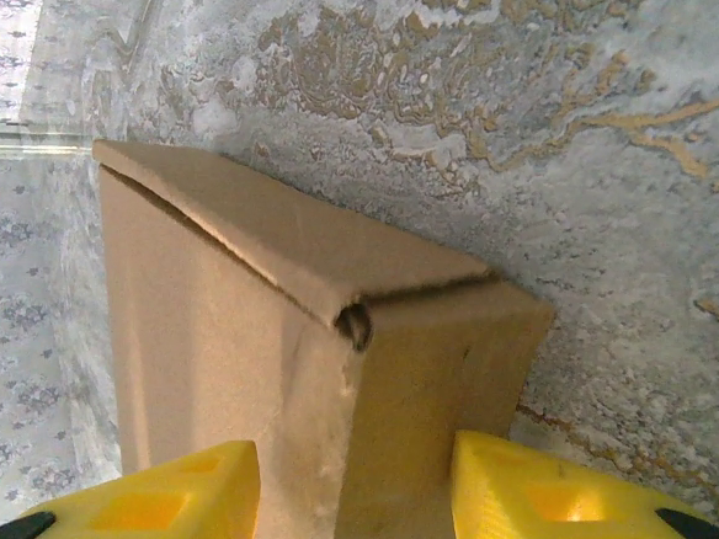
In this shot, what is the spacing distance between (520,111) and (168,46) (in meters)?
0.180

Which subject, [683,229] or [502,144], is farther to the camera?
[502,144]

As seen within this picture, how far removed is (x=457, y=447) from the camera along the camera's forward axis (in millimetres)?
85

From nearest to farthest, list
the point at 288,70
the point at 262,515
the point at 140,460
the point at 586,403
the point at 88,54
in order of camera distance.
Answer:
the point at 586,403 → the point at 262,515 → the point at 288,70 → the point at 140,460 → the point at 88,54

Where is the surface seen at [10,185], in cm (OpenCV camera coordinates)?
(-48.5, -11.7, 65.1)

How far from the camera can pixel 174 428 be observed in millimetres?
153

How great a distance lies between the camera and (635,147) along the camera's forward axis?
76 mm

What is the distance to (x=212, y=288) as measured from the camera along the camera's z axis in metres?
0.109

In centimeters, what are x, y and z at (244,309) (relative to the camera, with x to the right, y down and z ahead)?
(-2.4, 0.8, 9.8)

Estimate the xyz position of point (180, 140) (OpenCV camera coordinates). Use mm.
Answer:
(-80, -58, 214)

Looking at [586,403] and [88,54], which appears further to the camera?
[88,54]

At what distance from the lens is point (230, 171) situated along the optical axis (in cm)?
15.4

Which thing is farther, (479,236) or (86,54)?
(86,54)

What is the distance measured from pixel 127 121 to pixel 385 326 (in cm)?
25.9

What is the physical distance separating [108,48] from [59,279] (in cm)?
35.4

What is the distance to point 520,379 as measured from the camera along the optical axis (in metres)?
0.094

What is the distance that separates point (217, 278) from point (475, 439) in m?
0.063

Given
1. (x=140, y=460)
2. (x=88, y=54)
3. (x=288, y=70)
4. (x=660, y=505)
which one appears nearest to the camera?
(x=660, y=505)

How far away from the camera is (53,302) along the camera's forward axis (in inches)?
23.47

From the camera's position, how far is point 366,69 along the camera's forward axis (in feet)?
0.390

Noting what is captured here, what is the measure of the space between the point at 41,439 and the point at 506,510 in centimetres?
75.4

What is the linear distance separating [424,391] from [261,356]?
0.112 feet

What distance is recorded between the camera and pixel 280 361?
8.9 centimetres
